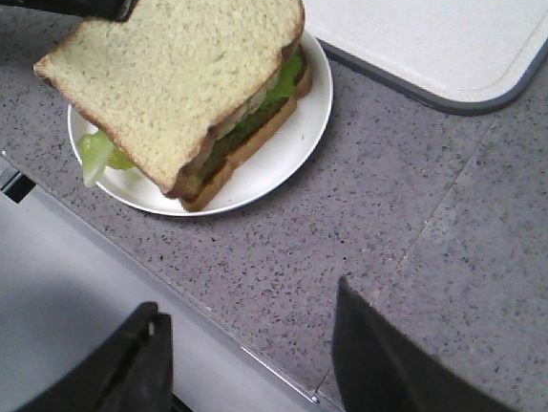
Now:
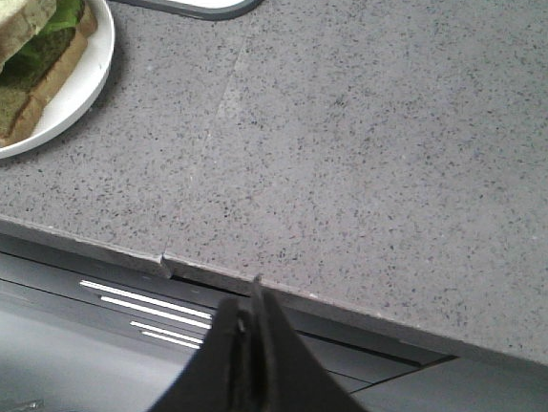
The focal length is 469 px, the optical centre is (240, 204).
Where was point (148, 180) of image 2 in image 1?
[321, 290]
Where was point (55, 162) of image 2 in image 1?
[230, 234]
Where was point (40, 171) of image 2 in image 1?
[213, 240]
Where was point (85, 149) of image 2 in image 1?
[263, 230]
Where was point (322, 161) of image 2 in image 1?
[543, 341]
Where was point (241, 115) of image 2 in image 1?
[450, 243]
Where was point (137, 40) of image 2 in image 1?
[349, 115]
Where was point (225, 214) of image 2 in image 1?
hidden
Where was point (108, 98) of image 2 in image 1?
[301, 177]
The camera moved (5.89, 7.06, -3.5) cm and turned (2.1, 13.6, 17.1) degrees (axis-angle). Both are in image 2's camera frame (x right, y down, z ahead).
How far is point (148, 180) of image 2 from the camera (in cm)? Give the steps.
In image 1: (321, 290)
Lens distortion: small
With the camera's turn undone = (321, 290) rotated by (-2.1, -13.6, -17.1) degrees = (235, 295)
Disparity in y = 295 - 180 = 115 px
Pixels from centre = 295 - 204 = 91 px
Depth = (focal length · move down - pixels from centre · move ahead) / disparity = (469 · 7.06 - 91 · (-3.5)) / 115 = (3311.14 - (-318.5)) / 115 = 3629.64 / 115 = 31.6 cm
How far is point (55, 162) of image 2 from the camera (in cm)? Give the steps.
In image 1: (230, 234)
Lens distortion: small
With the camera's turn undone = (230, 234) rotated by (-2.1, -13.6, -17.1) degrees = (130, 271)
Disparity in y = 271 - 162 = 109 px
Pixels from centre = 271 - 204 = 67 px
Depth = (focal length · move down - pixels from centre · move ahead) / disparity = (469 · 7.06 - 67 · (-3.5)) / 109 = (3311.14 - (-234.5)) / 109 = 3545.64 / 109 = 32.5 cm
